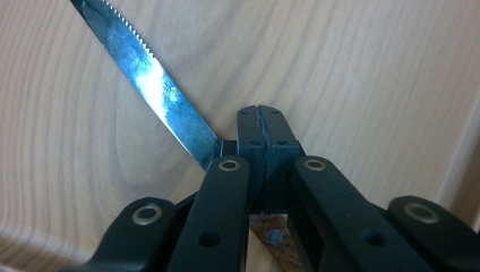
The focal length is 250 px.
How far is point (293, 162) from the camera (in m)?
0.077
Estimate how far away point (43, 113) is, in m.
0.111
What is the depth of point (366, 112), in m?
0.110
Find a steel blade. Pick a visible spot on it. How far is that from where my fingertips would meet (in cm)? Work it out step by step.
Where the fingertips would meet: at (262, 140), depth ≈ 11.2 cm
Steel blade: at (123, 44), depth ≈ 10.9 cm
Ahead = object depth - fingertip depth = 10.9 - 11.2 = -0.3 cm
Right of the fingertips ≈ -6.2 cm
Down from the fingertips ≈ -4.3 cm
Straight-line distance = √(ahead² + right² + down²) = √((-0.3)² + (-6.2)² + (-4.3)²) = 7.6 cm
